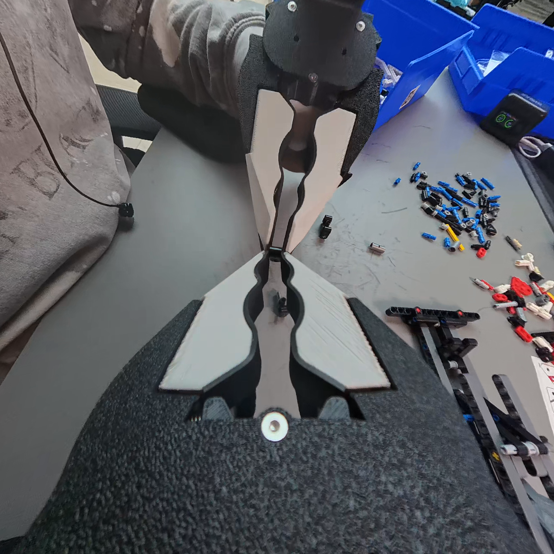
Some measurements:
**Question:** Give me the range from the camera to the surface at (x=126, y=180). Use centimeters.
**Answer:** 23.4 cm.

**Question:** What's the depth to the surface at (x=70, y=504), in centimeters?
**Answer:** 4.4 cm.

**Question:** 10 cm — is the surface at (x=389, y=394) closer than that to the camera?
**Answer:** Yes.

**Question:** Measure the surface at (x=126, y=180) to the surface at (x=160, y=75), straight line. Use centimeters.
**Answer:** 14.5 cm.

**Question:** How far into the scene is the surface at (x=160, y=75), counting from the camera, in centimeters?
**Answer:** 27.3 cm.

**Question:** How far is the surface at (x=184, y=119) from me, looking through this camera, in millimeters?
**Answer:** 279 mm.

